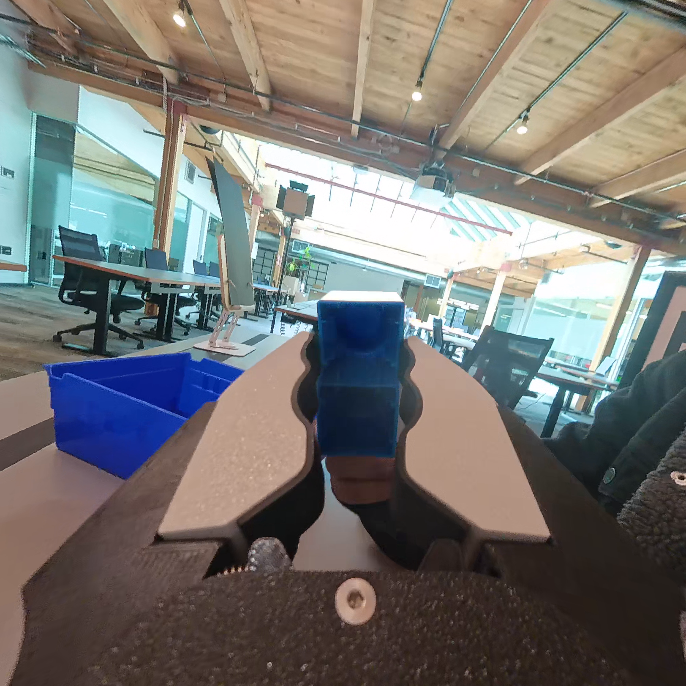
Tell me if the spot at pixel (266, 121) is nearer to the camera than 9 metres. True or false? Answer: true
Tell me if the spot at pixel (396, 76) is nearer to the camera than 5.3 metres. True or false? Answer: true
Tell me if the spot at pixel (461, 445) is nearer to the camera than 0.03 metres. True or false? Answer: false
Tell me if the spot at pixel (72, 280) is nearer to the camera than 2 metres. True or false? Answer: false
Tell me if the spot at pixel (159, 294) is nearer to the camera than 6 metres. True or false? Answer: true
